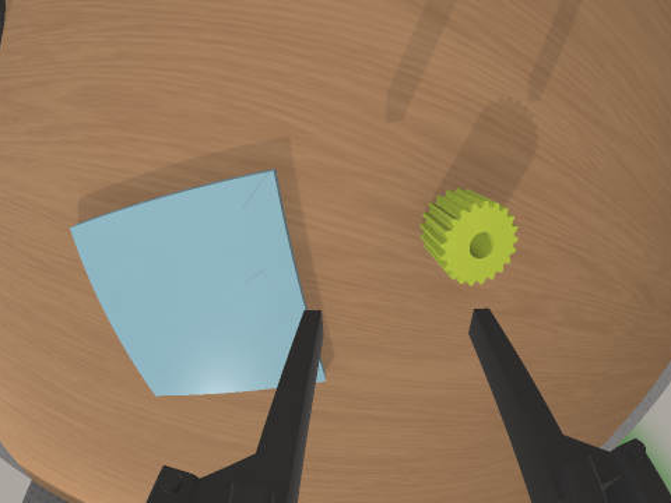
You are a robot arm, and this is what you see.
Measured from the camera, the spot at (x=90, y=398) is 15 cm away.
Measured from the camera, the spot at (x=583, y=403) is 20 cm away.
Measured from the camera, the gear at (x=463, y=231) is 10 cm away.
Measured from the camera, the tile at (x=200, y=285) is 12 cm away.
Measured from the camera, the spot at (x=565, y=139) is 11 cm away.
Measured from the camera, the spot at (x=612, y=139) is 11 cm away.
